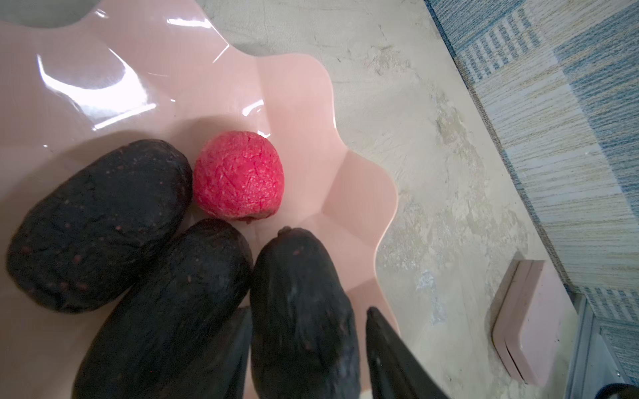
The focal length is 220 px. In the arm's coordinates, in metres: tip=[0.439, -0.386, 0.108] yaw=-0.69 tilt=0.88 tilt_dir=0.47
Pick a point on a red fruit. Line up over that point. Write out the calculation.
Red fruit: pixel (238, 175)
Spot straight below the gripper: (305, 321)
Gap right in the picture ≈ -0.030 m
Gap up in the picture ≈ 0.065 m
Picture right, in the arm's axes = (cos(yaw), sin(yaw)) = (cos(-0.69), sin(-0.69)) = (0.771, -0.637)
Picture up, in the arm's axes = (-sin(yaw), cos(yaw)) = (0.637, 0.771)
Move = gap right × picture right + gap up × picture up = -0.030 × (0.771, -0.637) + 0.065 × (0.637, 0.771) = (0.018, 0.069) m
New position = tip + move = (0.439, -0.386) + (0.018, 0.069) = (0.457, -0.317) m
Distance to move = √(0.018² + 0.069²) = 0.071 m
Lined up already (within 0.02 m)? 0.071 ≥ 0.02, so no
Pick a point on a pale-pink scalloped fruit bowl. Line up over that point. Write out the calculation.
Pale-pink scalloped fruit bowl: pixel (294, 103)
Spot straight below the gripper: (305, 321)
Gap right in the picture ≈ 0.006 m, after correcting for the viewing angle (in raw pixels, the point is left of the landing spot)
Gap up in the picture ≈ 0.128 m
Picture right, in the arm's axes = (cos(yaw), sin(yaw)) = (cos(-0.69), sin(-0.69)) = (0.771, -0.637)
Picture up, in the arm's axes = (-sin(yaw), cos(yaw)) = (0.637, 0.771)
Move = gap right × picture right + gap up × picture up = 0.006 × (0.771, -0.637) + 0.128 × (0.637, 0.771) = (0.086, 0.095) m
New position = tip + move = (0.439, -0.386) + (0.086, 0.095) = (0.525, -0.291) m
Distance to move = √(0.086² + 0.095²) = 0.128 m
Lined up already (within 0.02 m)? 0.128 ≥ 0.02, so no
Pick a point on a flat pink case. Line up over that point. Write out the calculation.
Flat pink case: pixel (529, 318)
Spot straight below the gripper: (305, 321)
Gap right in the picture ≈ 0.338 m
Gap up in the picture ≈ -0.034 m
Picture right, in the arm's axes = (cos(yaw), sin(yaw)) = (cos(-0.69), sin(-0.69)) = (0.771, -0.637)
Picture up, in the arm's axes = (-sin(yaw), cos(yaw)) = (0.637, 0.771)
Move = gap right × picture right + gap up × picture up = 0.338 × (0.771, -0.637) + (-0.034) × (0.637, 0.771) = (0.239, -0.242) m
New position = tip + move = (0.439, -0.386) + (0.239, -0.242) = (0.678, -0.628) m
Distance to move = √(0.239² + (-0.242)²) = 0.340 m
Lined up already (within 0.02 m)? 0.340 ≥ 0.02, so no
